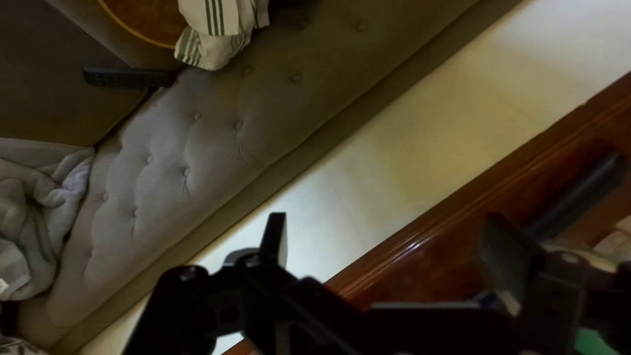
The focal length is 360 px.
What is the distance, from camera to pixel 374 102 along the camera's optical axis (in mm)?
732

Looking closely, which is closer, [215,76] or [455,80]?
[455,80]

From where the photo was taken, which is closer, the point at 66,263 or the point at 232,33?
the point at 232,33

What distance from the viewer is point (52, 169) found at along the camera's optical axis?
2.943 feet

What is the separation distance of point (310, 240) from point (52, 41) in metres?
0.67

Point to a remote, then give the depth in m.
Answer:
(125,77), 0.829 m

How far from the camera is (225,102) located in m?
0.76

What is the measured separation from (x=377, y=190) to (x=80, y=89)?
703 millimetres

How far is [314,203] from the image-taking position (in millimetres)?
736

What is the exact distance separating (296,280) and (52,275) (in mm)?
998

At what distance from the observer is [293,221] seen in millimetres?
745

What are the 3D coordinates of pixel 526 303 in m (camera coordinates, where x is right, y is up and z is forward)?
(0.052, -0.031, 0.091)

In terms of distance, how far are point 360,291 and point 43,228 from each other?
0.81m

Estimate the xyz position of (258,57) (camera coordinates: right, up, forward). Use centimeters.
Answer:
(-12.8, 26.0, 76.6)

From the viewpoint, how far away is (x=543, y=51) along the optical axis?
25.04 inches

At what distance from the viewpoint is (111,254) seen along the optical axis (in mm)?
800

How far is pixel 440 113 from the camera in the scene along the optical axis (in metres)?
0.69
